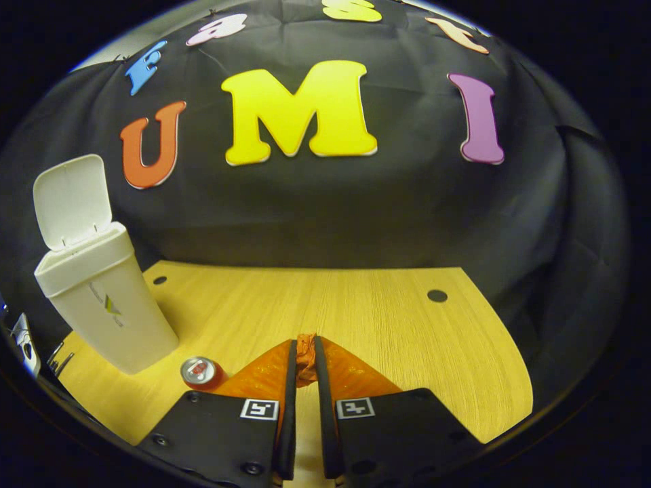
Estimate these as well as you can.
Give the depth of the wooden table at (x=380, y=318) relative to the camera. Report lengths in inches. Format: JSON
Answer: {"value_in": 17.5}
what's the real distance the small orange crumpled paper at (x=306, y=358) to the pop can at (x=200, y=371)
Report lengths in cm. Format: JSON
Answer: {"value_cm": 20.5}
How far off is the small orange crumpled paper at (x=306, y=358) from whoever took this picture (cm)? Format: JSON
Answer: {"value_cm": 10.7}
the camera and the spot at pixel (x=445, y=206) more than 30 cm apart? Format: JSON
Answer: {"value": true}
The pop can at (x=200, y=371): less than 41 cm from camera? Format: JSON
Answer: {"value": true}
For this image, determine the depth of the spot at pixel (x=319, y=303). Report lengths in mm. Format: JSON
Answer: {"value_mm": 500}
